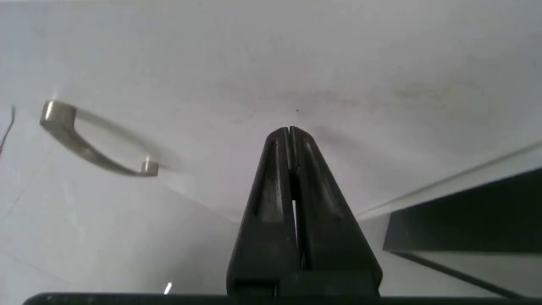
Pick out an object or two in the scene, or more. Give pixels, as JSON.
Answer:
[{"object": "door handle", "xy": [86, 152]}]

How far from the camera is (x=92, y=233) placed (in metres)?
0.872

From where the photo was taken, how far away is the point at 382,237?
0.915 m

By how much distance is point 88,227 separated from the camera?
87.4cm
